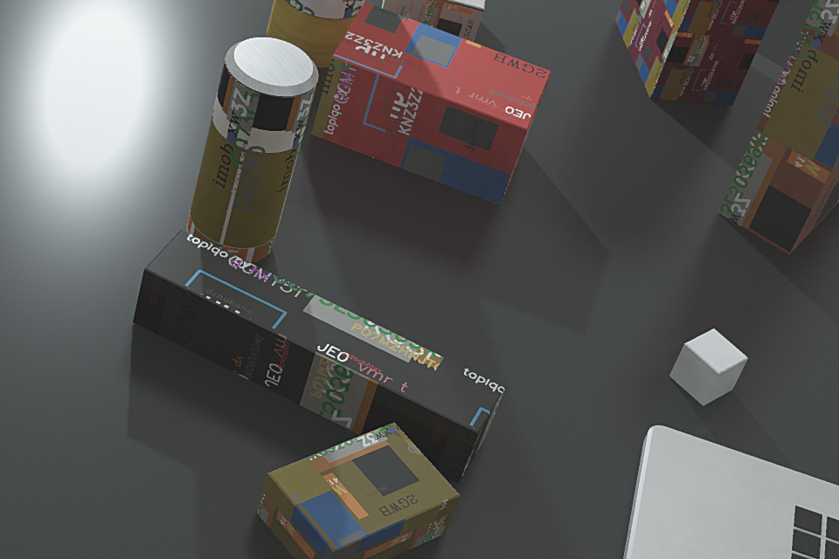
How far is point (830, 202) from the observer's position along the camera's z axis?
131.7cm

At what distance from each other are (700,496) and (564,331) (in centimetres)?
14.9

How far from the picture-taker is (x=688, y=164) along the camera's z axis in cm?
133.9

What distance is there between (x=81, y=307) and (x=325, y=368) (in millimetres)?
148

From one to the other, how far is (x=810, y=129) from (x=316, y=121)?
319 millimetres

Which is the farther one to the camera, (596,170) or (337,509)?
(596,170)

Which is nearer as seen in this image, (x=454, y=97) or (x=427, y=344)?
(x=427, y=344)

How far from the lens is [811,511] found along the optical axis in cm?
108.7

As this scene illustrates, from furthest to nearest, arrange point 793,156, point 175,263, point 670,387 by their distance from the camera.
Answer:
point 793,156 > point 670,387 > point 175,263

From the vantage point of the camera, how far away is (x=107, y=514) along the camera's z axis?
3.188 feet

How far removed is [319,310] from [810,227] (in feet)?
1.32

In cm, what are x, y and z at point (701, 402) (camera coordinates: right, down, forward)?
(16.9, 7.4, 115.0)

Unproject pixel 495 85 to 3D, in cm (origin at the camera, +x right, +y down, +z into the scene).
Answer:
(4.9, -12.5, 123.5)

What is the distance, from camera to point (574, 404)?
1123 mm

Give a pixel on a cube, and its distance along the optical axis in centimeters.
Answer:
[708,367], 113.7 centimeters

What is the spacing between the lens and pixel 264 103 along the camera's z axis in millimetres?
1056

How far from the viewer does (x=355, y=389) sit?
1041mm

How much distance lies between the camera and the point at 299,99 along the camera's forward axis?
106.1 centimetres
